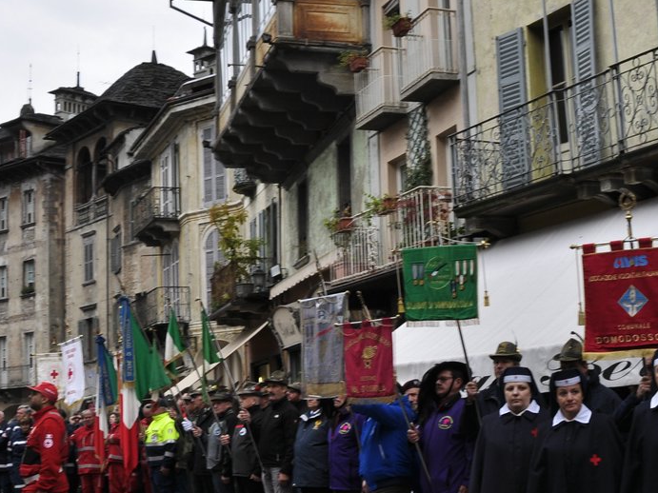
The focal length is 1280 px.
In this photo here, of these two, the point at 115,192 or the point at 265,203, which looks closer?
the point at 265,203

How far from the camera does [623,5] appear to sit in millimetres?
16571

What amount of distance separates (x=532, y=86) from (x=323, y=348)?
23.0 feet

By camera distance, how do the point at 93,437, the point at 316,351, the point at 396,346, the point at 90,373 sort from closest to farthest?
1. the point at 316,351
2. the point at 396,346
3. the point at 93,437
4. the point at 90,373

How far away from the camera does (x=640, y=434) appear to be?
8361mm

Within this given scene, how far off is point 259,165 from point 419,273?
17.0 metres

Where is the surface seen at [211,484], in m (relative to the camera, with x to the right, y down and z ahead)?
(-1.71, 3.53, 19.35)

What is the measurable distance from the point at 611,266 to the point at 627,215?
3.62ft

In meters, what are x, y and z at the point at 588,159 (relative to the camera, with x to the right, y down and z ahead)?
(3.36, -1.14, 16.42)

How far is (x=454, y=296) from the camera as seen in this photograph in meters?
14.2

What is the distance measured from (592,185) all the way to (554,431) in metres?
7.82

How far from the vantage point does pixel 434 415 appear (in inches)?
469

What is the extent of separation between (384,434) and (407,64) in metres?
11.2

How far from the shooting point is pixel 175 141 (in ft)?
153

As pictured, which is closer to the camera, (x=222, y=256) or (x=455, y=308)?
(x=455, y=308)

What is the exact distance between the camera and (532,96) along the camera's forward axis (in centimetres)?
1860

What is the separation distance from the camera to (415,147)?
73.2 feet

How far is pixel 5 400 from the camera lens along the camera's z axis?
6023cm

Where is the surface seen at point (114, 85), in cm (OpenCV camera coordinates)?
(-941, -716, 5842)

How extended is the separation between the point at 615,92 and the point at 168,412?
377 inches

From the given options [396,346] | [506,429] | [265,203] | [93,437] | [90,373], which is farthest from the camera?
[90,373]

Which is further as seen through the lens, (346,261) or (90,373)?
(90,373)

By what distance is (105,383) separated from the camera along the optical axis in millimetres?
24426
